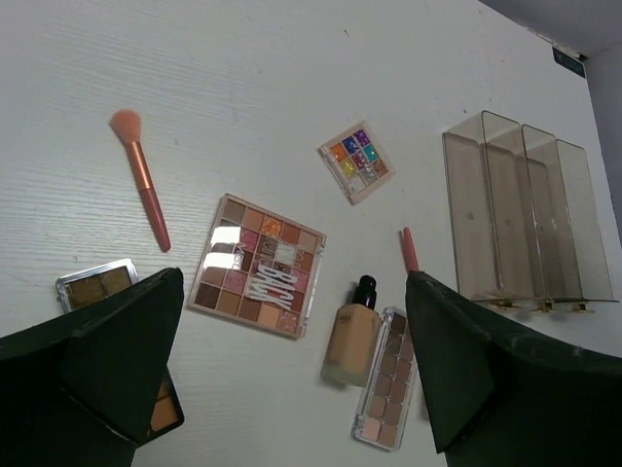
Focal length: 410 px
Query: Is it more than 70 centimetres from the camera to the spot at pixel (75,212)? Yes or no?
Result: no
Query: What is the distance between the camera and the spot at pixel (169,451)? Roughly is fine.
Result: 29 centimetres
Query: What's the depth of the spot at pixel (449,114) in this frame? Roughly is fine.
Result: 55 centimetres
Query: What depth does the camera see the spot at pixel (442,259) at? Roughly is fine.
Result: 48 centimetres
